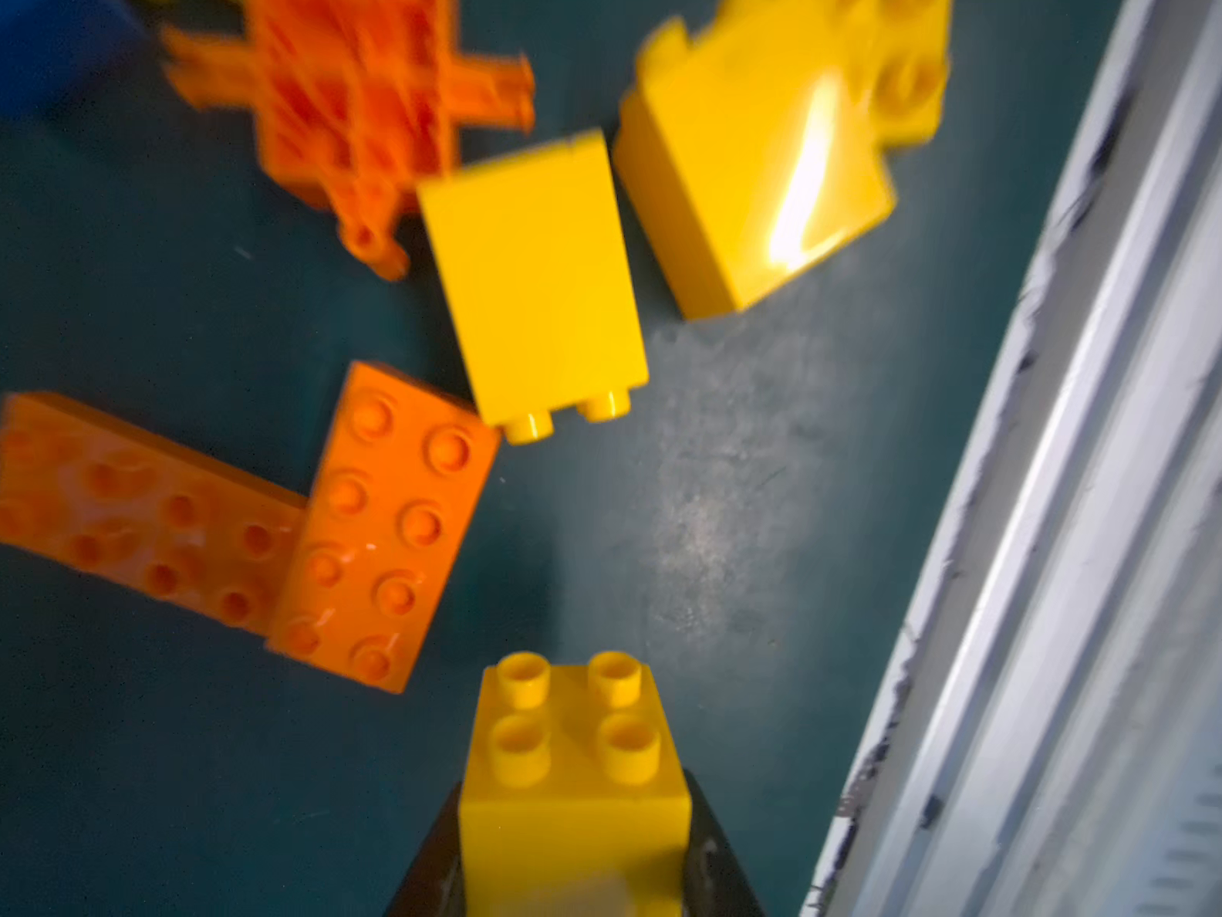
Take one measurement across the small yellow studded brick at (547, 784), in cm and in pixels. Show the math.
Real size ≈ 3.1 cm
Endpoints: (463, 784), (686, 784)
Apparent size = 686 - 463 = 223 px
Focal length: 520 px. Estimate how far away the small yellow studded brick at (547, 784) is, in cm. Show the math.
Depth = focal length × real size / apparent size = 520 × 3.1 / 223 = 7.2 cm
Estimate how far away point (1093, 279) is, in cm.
12.9
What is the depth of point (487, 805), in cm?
6.9
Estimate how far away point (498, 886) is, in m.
0.07
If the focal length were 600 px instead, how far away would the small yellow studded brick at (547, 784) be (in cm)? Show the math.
Depth = focal length × real size / apparent size = 600 × 3.1 / 223 = 8.3 cm
